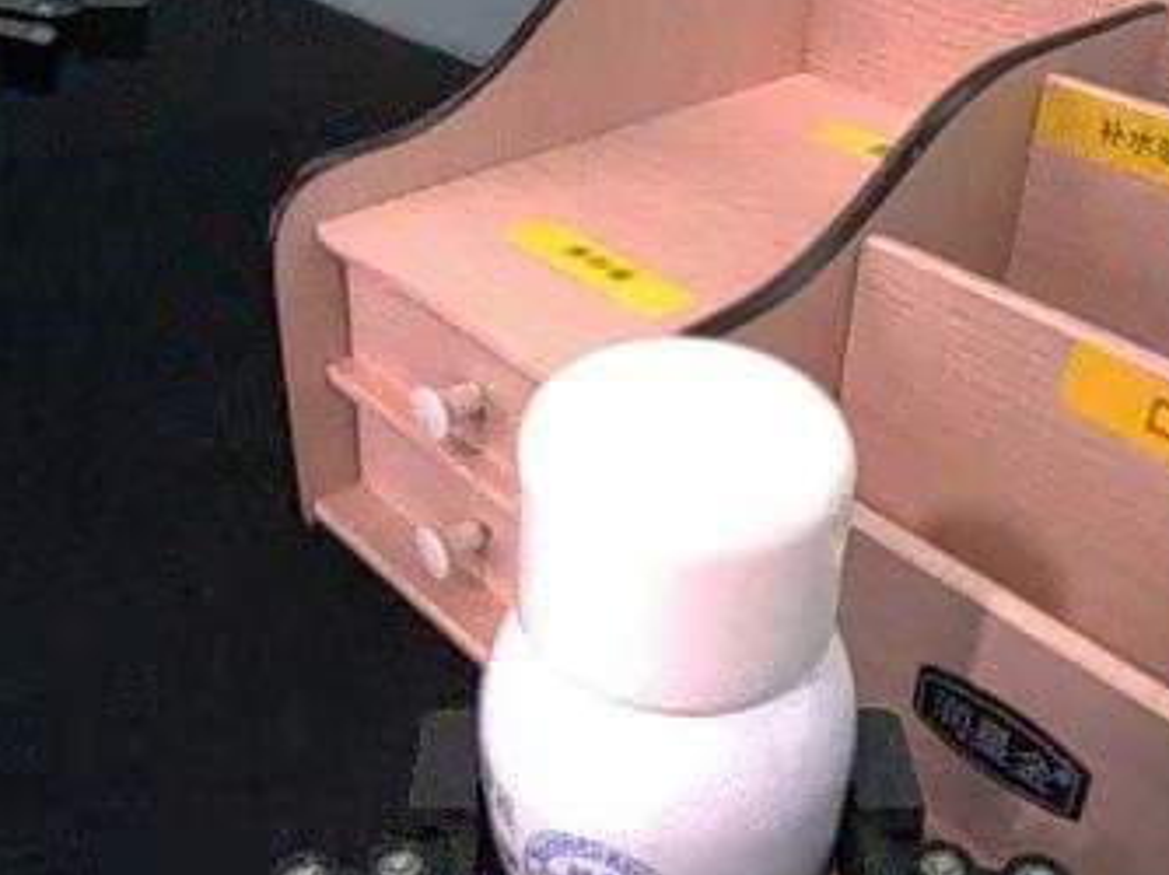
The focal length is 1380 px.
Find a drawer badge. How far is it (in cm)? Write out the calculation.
Pixel: (981, 729)
Endpoints: (919, 691), (1084, 796)
Size in pixels = √((1084 - 919)² + (796 - 691)²) = 196 px
True size ≈ 2.8 cm
Distance = focal length × true size / size in pixels = 1380 × 2.8 / 196 = 19.7 cm
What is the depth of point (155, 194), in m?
0.522
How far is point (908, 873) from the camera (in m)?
0.139
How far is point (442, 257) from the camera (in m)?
0.305
